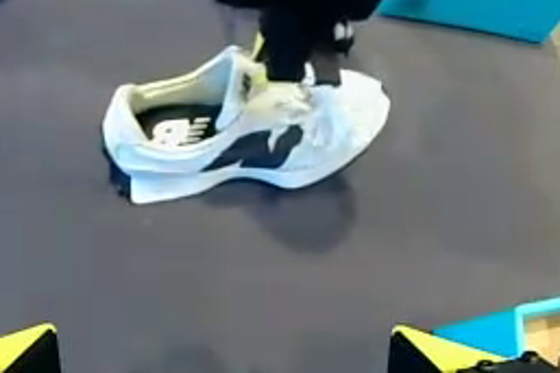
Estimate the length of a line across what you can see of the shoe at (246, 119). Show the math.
Actual span ≈ 12.5 cm
Edge pixels: (239, 48), (252, 178)
Apparent span = √((252 − 239)² + (178 − 48)²) = 131 px
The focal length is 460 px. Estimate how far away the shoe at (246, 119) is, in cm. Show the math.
Depth = focal length × actual span ÷ apparent span = 460 × 12.5 ÷ 131 = 43.9 cm
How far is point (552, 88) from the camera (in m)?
0.560
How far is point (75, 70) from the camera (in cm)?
50.9
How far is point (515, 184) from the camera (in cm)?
48.8
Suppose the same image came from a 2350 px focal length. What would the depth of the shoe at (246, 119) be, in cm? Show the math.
Depth = focal length × actual span ÷ apparent span = 2350 × 12.5 ÷ 131 = 224.2 cm
